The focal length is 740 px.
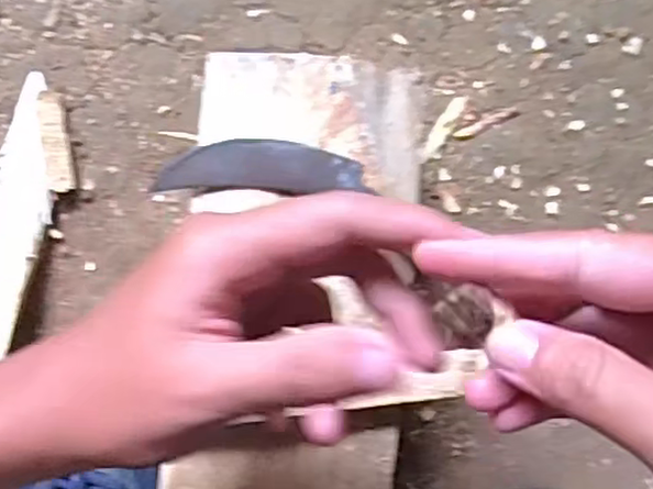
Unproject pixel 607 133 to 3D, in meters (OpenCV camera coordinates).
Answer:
(0.183, -0.072, 0.518)

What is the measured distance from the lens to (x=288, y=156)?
36.9cm

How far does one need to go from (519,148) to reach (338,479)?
261 millimetres

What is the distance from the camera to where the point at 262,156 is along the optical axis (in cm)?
37.1

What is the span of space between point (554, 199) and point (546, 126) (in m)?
0.05

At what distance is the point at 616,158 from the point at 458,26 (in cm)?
13.6

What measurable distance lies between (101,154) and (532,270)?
36.3 centimetres

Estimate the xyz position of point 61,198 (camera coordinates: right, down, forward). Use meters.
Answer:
(-0.181, -0.031, 0.489)

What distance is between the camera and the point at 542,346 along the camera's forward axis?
0.705 ft

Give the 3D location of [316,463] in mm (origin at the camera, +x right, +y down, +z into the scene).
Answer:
(-6, 110, 369)

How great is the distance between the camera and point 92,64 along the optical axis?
1.642 ft

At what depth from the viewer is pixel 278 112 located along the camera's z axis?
38.0cm

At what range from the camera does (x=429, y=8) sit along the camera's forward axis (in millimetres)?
513

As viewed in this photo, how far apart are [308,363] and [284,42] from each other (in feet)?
1.16

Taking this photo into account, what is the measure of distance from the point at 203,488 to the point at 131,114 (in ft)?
0.86

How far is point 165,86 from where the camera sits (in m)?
0.50

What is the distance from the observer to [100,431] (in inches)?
8.44

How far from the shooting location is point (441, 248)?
0.730 ft
